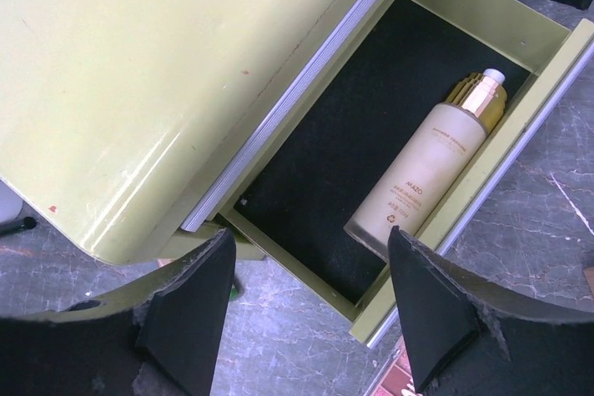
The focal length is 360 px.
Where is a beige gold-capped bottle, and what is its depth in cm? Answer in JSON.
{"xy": [435, 154], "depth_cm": 23.8}
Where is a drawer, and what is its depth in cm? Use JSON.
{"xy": [419, 39], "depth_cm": 29.4}
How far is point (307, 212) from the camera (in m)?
0.288
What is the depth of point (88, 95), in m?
0.139
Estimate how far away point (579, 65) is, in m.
0.220
